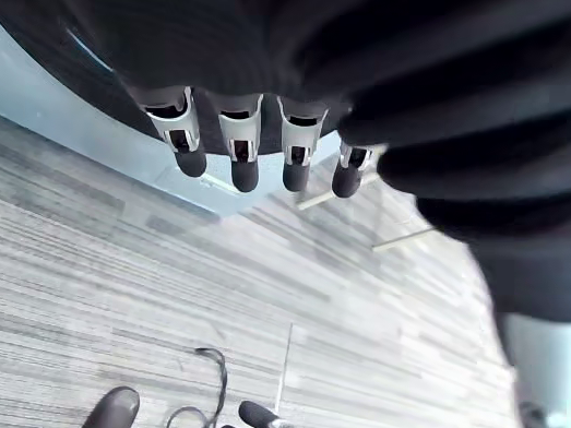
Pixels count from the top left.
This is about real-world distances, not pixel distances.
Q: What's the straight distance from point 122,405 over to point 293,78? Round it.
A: 67 centimeters
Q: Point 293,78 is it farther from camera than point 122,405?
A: no
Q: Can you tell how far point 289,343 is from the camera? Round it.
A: 84 centimeters
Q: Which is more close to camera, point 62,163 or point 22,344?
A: point 22,344
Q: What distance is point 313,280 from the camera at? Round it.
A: 95 centimeters
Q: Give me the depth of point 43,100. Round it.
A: 52 centimeters
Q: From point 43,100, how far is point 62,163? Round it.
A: 16 centimeters
